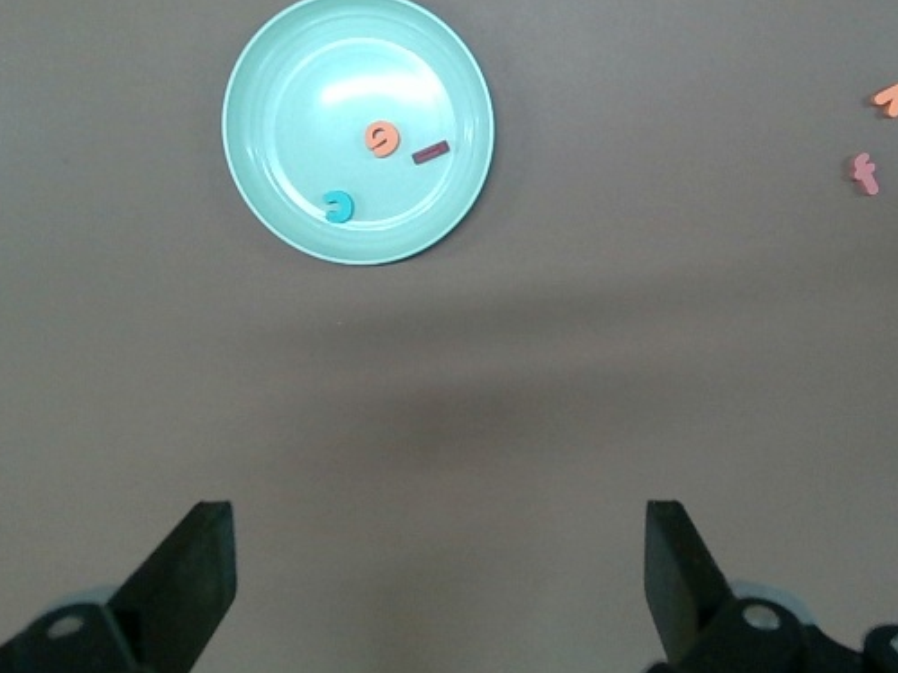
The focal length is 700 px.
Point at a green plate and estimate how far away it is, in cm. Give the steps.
Position in the image: (299, 83)
Endpoints: (222, 127), (493, 127)
Apparent span = 493 - 222 = 271 px
Physical span ≈ 19.8 cm
Distance from the camera = focal length × physical span / apparent span = 700 × 19.8 / 271 = 51.1 cm
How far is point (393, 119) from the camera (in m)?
0.525
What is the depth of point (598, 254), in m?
0.546
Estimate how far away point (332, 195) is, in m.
0.530
